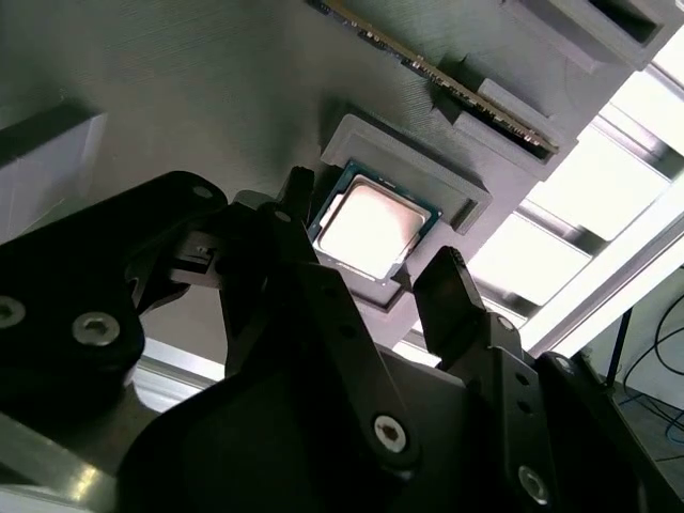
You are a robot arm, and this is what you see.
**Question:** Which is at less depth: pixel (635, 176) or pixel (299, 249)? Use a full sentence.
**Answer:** Of pixel (635, 176) and pixel (299, 249), nearest the camera position is pixel (299, 249).

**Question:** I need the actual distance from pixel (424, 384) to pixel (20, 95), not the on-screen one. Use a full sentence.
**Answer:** Pixel (424, 384) and pixel (20, 95) sit about 15.1 cm from each other.

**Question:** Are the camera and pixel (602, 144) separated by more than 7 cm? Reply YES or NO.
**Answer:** YES

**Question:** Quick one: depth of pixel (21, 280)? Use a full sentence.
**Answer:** The distance from the camera to pixel (21, 280) comes out to 6.4 cm.

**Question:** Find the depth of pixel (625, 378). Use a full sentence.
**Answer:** The image puts pixel (625, 378) at a depth of 127.3 cm.

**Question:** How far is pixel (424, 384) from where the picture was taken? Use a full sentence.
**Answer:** Pixel (424, 384) appears at a camera distance of 8.5 cm.

